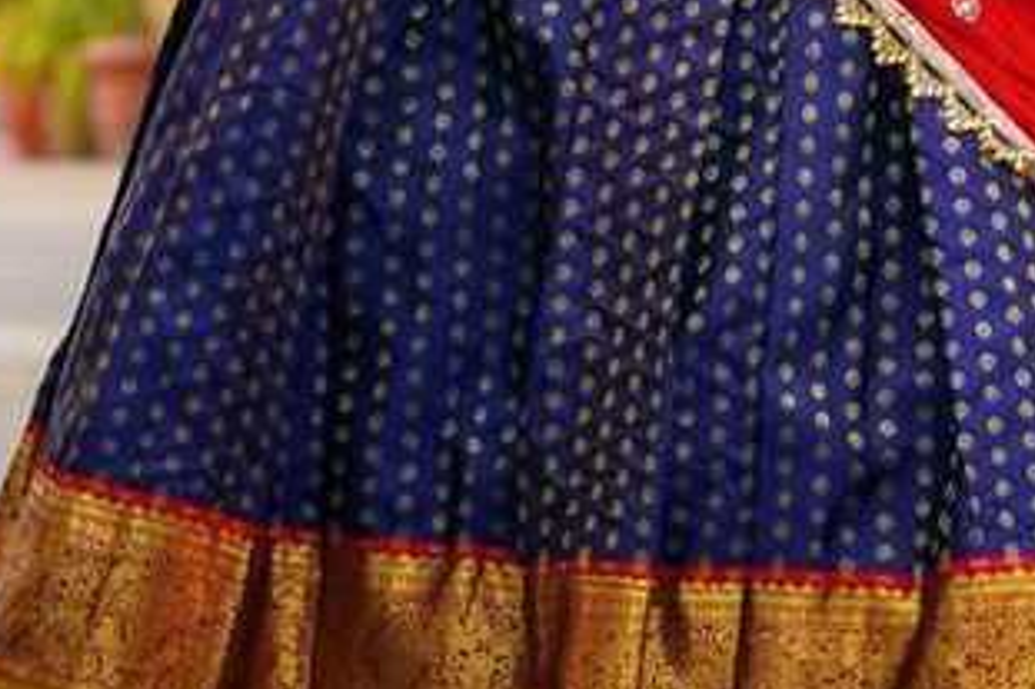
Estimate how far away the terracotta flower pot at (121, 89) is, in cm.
1728.1
